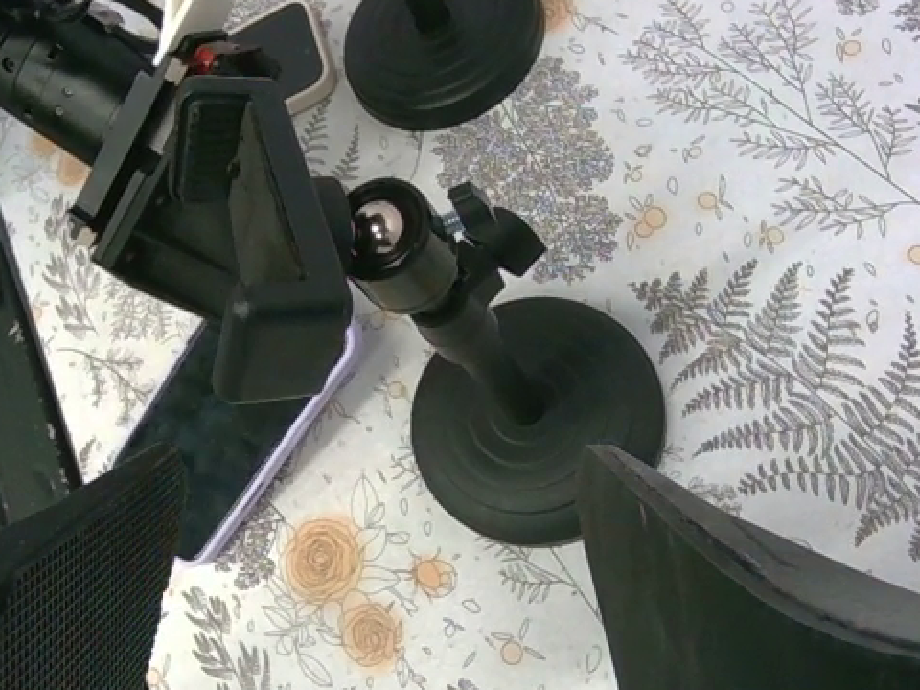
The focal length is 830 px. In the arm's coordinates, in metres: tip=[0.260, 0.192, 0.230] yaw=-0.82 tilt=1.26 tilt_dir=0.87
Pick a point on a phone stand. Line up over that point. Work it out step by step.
Phone stand: at (537, 388)
Going straight down, the gripper lands at: (578, 588)
Gap right in the picture ≈ -0.006 m
Gap up in the picture ≈ 0.081 m
Picture right, in the arm's axes = (cos(yaw), sin(yaw)) = (cos(-0.82), sin(-0.82)) = (0.682, -0.731)
Picture up, in the arm's axes = (-sin(yaw), cos(yaw)) = (0.731, 0.682)
Move = gap right × picture right + gap up × picture up = -0.006 × (0.682, -0.731) + 0.081 × (0.731, 0.682) = (0.055, 0.060) m
New position = tip + move = (0.260, 0.192) + (0.055, 0.060) = (0.315, 0.252) m
Length of the move = √(0.055² + 0.060²) = 0.081 m
Lined up already (within 0.02 m)? 0.081 ≥ 0.02, so no
